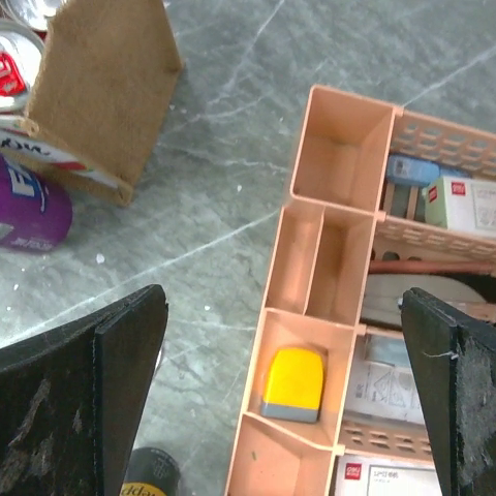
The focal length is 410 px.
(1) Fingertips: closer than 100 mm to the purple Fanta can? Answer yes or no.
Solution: No
